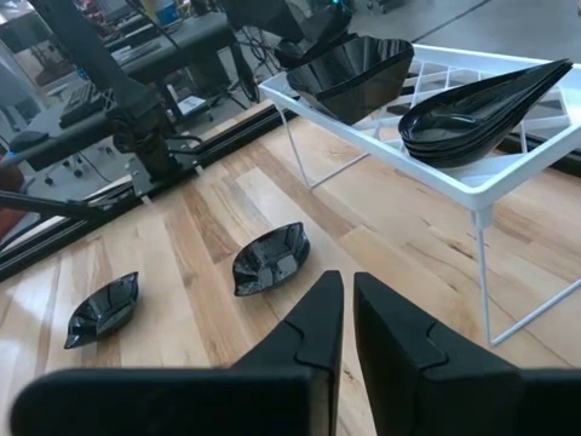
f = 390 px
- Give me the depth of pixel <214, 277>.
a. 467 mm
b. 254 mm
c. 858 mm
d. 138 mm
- a.
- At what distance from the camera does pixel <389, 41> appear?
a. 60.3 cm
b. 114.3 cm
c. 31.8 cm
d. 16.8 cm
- c.
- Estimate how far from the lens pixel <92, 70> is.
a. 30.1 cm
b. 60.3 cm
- b.
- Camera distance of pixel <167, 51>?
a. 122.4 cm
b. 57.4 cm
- a.
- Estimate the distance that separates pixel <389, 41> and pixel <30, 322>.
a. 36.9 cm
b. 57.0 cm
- b.
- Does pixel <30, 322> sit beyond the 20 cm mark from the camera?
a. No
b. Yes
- b.
